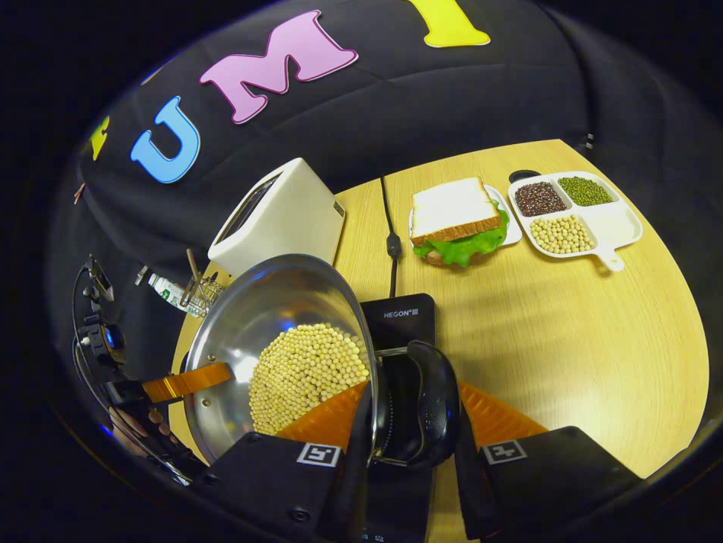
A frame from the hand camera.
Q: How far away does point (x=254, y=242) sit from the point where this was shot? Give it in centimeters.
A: Approximately 27.8 cm.
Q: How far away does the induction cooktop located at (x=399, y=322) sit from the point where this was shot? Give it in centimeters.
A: Approximately 20.7 cm.
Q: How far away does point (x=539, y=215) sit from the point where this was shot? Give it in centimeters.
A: Approximately 22.0 cm.
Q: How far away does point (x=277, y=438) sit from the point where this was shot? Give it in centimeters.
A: Approximately 6.7 cm.
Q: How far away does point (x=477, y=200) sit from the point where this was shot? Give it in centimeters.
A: Approximately 24.4 cm.
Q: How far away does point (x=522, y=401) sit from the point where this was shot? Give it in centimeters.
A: Approximately 14.1 cm.
